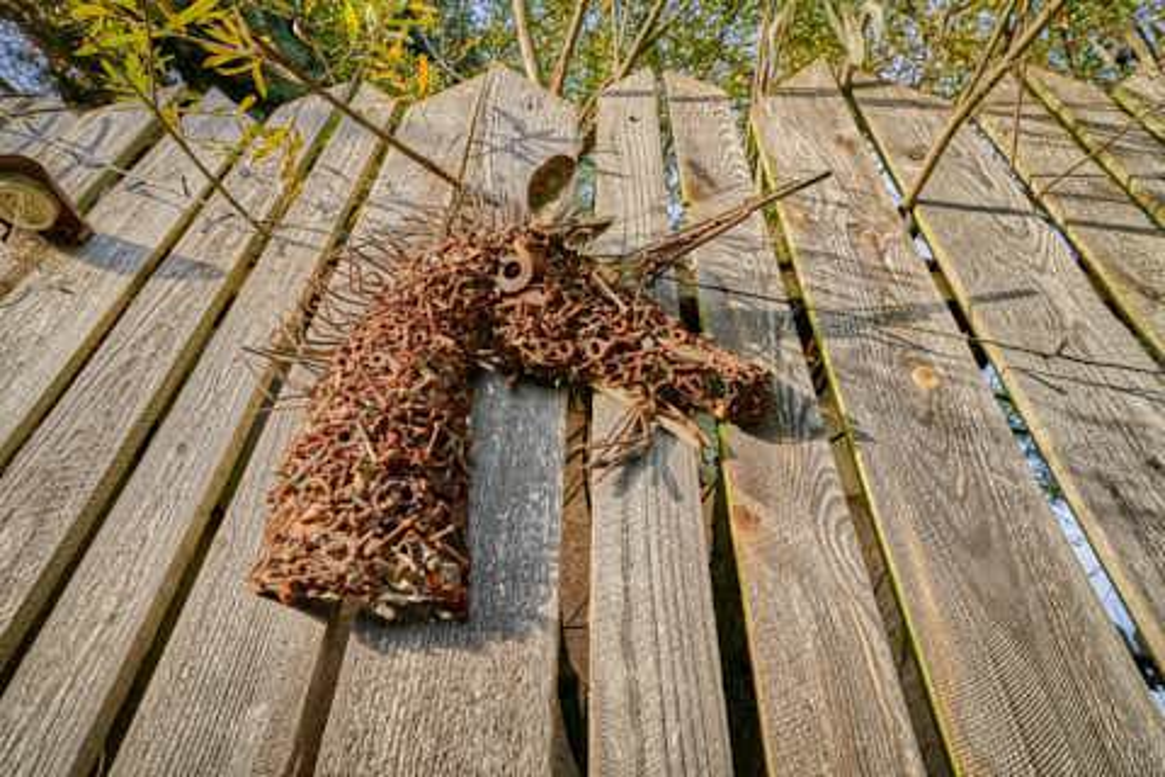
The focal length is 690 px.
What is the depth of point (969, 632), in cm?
58.7
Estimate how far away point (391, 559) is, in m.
0.518
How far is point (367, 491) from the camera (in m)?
0.537
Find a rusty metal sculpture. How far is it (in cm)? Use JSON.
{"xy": [421, 396], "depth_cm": 60.2}
